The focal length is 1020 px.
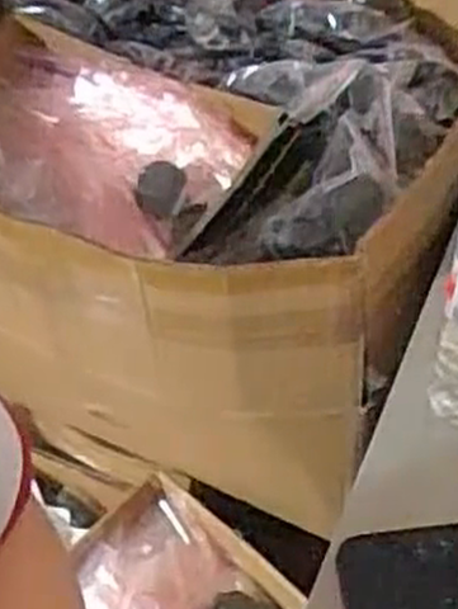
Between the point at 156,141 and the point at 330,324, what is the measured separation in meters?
0.266

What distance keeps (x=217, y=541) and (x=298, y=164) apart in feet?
1.323

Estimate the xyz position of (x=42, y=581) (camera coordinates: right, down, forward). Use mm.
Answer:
(-69, 103, 377)

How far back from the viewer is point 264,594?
3.288ft

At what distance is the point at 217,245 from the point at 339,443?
8.47 inches

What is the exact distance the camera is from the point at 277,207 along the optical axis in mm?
844

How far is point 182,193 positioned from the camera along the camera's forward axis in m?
0.896

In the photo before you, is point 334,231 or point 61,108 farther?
point 61,108

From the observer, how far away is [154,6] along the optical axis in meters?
1.040

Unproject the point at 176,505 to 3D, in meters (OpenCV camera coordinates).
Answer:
(-0.054, 0.208, 1.054)

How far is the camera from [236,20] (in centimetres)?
103.0

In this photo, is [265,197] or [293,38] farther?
[293,38]

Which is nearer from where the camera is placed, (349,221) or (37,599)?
(37,599)

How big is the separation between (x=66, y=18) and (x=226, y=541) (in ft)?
1.814

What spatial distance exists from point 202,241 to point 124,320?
0.298 ft

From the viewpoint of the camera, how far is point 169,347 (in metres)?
0.833

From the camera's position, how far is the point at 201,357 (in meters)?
0.829

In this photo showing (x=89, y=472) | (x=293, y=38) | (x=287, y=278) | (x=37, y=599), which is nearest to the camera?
(x=37, y=599)

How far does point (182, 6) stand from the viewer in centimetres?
103.0

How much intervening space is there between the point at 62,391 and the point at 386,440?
0.443 meters

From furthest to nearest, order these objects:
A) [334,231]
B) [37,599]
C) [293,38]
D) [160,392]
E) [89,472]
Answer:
[89,472] > [293,38] > [160,392] > [334,231] > [37,599]

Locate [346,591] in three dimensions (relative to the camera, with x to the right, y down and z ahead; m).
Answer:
(0.073, 0.178, 0.630)

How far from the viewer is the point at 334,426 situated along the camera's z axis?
886 mm
